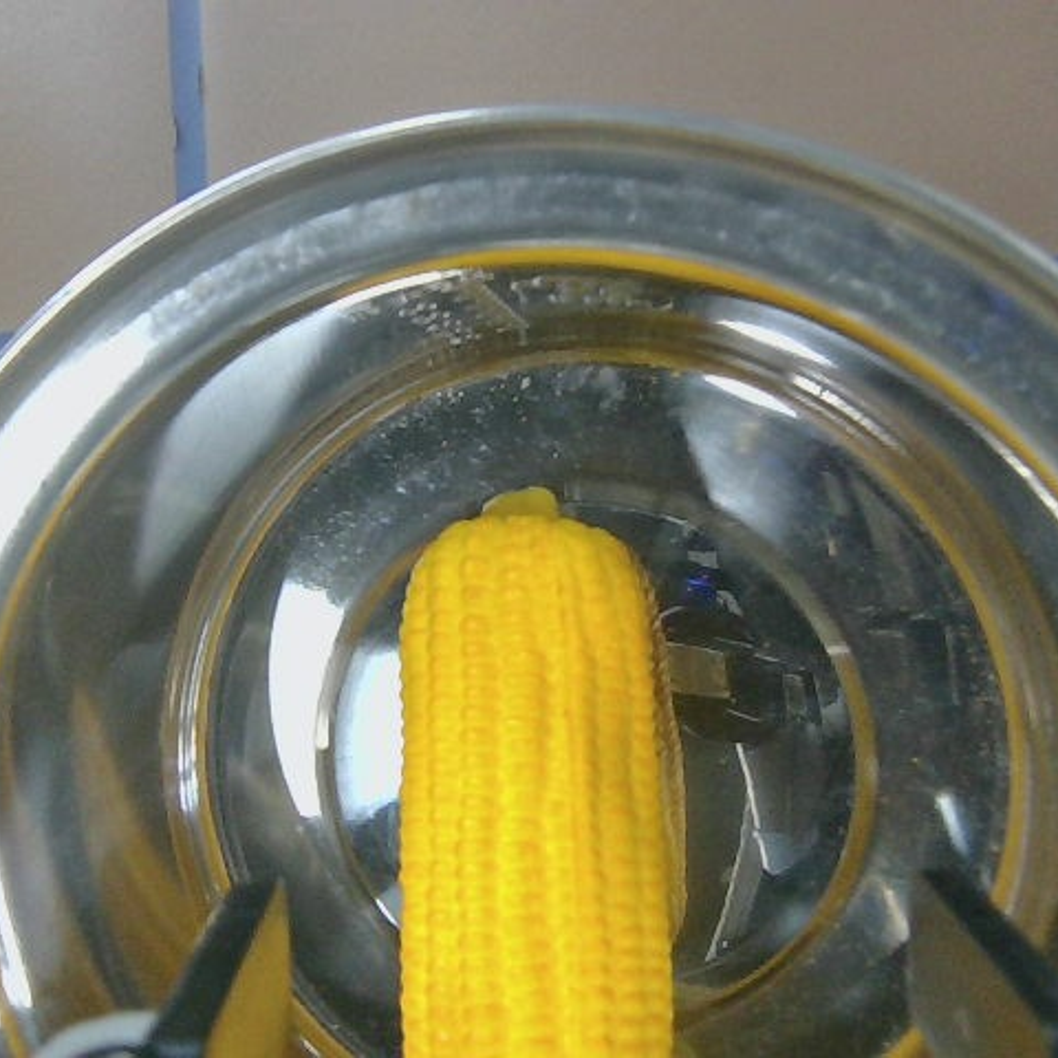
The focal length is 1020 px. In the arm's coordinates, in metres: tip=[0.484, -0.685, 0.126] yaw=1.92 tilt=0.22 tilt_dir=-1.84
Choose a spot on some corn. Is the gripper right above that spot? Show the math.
Corn: pixel (543, 770)
Going straight down, the gripper lands at: (602, 872)
Error right in the picture ≈ -0.011 m
Error up in the picture ≈ 0.017 m
Picture right, in the arm's axes = (cos(yaw), sin(yaw)) = (cos(1.92), sin(1.92)) = (-0.342, 0.940)
Picture up, in the arm's axes = (-sin(yaw), cos(yaw)) = (-0.940, -0.342)
Move = error right × picture right + error up × picture up = -0.011 × (-0.342, 0.940) + 0.017 × (-0.940, -0.342) = (-0.012, -0.016) m
Goal = tip + move = (0.484, -0.685) + (-0.012, -0.016) = (0.472, -0.701) m
Distance to move = √((-0.012)² + (-0.016)²) = 0.02000 m
Lined up (within 0.02 m)? 0.02000 ≥ 0.02, so no
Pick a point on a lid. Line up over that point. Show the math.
Lid: pixel (900, 472)
Going straight down, the gripper lands at: (602, 872)
Error right in the picture ≈ 0.056 m
Error up in the picture ≈ 0.068 m
Picture right, in the arm's axes = (cos(yaw), sin(yaw)) = (cos(1.92), sin(1.92)) = (-0.342, 0.940)
Picture up, in the arm's axes = (-sin(yaw), cos(yaw)) = (-0.940, -0.342)
Move = error right × picture right + error up × picture up = 0.056 × (-0.342, 0.940) + 0.068 × (-0.940, -0.342) = (-0.083, 0.029) m
Goal = tip + move = (0.484, -0.685) + (-0.083, 0.029) = (0.401, -0.656) m
Distance to move = √((-0.083)² + 0.029²) = 0.088 m
Lined up before moving (within 0.02 m)? 0.088 ≥ 0.02, so no
